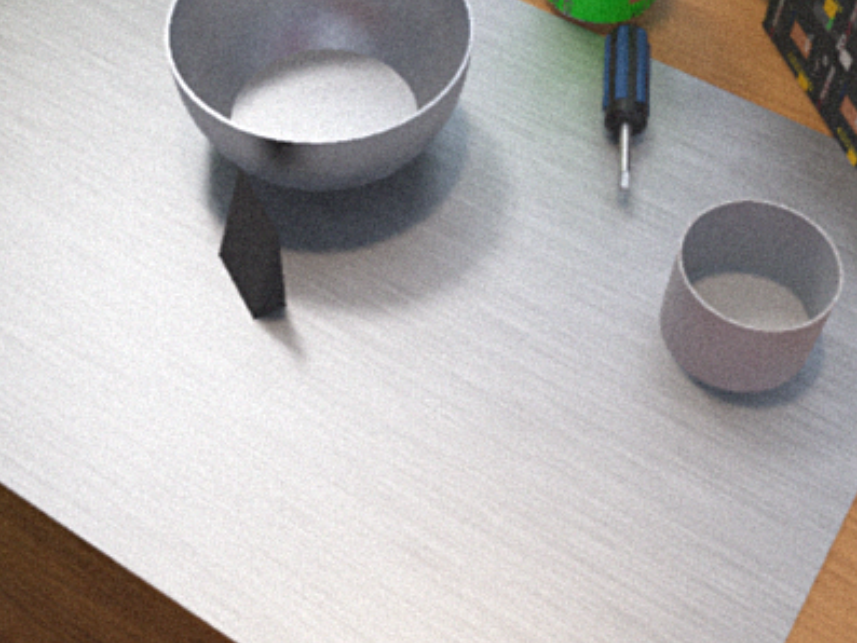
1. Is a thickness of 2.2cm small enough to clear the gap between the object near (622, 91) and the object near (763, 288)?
yes
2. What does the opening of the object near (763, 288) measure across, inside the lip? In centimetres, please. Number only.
6.7
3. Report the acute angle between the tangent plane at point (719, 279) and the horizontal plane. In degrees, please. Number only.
0
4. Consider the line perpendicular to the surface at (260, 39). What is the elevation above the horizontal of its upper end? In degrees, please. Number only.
36
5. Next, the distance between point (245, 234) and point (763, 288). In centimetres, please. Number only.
24.0
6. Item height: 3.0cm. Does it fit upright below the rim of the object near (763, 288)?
yes
